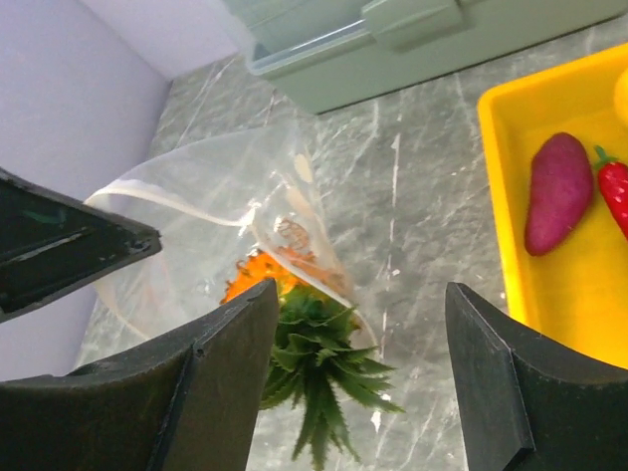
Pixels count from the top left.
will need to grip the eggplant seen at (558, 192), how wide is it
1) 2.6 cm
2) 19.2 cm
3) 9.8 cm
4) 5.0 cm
4

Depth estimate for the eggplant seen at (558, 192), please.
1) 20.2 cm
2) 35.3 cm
2

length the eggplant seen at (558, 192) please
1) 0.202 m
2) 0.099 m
2

